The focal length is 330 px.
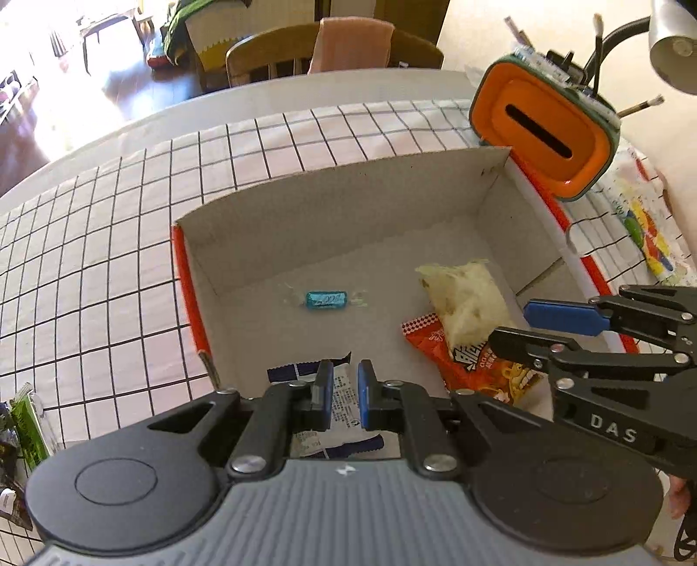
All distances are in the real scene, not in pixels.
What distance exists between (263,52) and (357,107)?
289mm

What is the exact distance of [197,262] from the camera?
0.212 metres

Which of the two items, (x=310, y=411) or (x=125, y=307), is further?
(x=125, y=307)

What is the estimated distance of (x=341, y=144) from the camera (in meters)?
0.370

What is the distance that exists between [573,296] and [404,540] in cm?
26.2

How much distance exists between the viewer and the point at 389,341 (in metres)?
0.269

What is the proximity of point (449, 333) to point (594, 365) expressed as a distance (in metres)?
0.133

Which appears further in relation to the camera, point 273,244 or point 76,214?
point 76,214

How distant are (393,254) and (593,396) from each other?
0.231m

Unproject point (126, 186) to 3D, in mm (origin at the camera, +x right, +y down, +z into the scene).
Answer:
(-266, -126, 319)

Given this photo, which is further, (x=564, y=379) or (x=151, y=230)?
(x=151, y=230)

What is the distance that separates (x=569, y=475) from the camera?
46 mm

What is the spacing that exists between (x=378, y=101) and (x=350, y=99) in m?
0.042

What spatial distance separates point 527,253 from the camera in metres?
0.265

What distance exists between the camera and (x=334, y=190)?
221 mm

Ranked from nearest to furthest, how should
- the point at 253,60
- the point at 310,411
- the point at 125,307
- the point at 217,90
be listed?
1. the point at 310,411
2. the point at 125,307
3. the point at 253,60
4. the point at 217,90

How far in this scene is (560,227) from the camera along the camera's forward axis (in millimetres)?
218

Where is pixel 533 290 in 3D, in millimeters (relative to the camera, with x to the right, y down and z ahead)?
(179, 1, 272)

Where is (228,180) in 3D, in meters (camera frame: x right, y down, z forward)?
(-0.128, -0.121, 0.332)

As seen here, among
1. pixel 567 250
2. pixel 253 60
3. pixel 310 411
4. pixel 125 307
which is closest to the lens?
pixel 310 411

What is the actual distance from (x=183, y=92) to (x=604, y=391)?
2.346 metres

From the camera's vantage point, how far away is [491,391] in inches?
8.75

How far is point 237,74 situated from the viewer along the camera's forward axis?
1.668 ft
